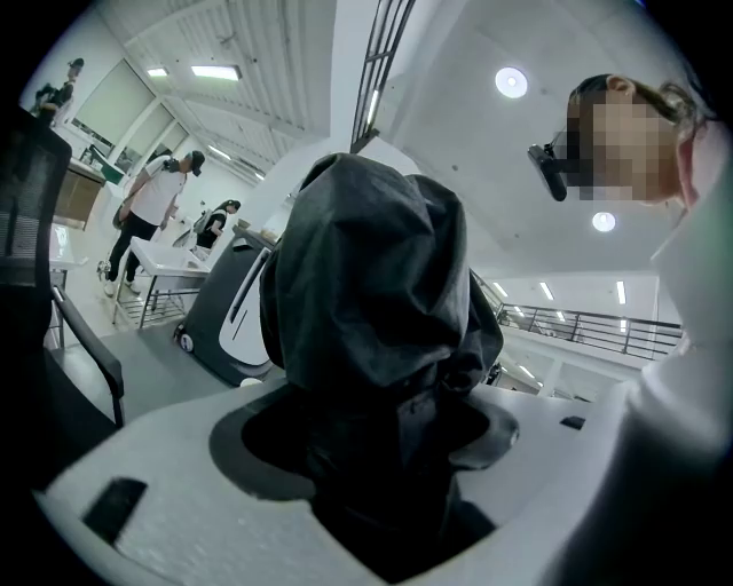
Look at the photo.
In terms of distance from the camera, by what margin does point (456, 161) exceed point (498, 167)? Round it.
Approx. 0.7 m
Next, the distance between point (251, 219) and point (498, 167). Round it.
Approx. 5.4 m
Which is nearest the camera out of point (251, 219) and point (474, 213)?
Point (251, 219)
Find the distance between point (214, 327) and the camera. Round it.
Approx. 0.9 m
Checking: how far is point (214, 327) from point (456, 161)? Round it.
Approx. 6.1 m
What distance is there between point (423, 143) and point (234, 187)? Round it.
Approx. 5.7 m
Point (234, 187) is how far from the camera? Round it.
Approx. 4.0 m
